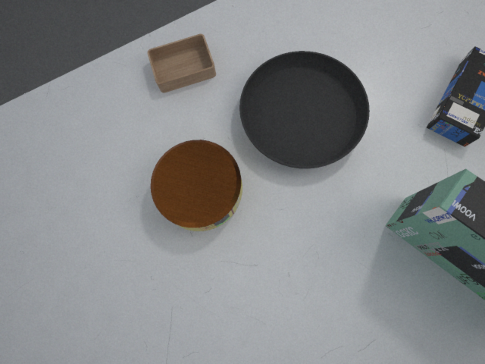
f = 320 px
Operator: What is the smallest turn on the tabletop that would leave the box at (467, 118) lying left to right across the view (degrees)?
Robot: 58 deg.
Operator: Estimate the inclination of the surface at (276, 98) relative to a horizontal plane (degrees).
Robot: 0 deg.
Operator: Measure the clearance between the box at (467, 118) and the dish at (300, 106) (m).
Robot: 0.06 m.
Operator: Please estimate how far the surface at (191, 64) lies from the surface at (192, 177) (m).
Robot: 0.15 m.
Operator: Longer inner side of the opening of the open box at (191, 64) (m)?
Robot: 0.06 m.
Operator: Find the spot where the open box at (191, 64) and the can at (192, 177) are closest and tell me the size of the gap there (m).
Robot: 0.08 m.
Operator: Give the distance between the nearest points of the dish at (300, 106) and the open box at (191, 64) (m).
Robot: 0.04 m.
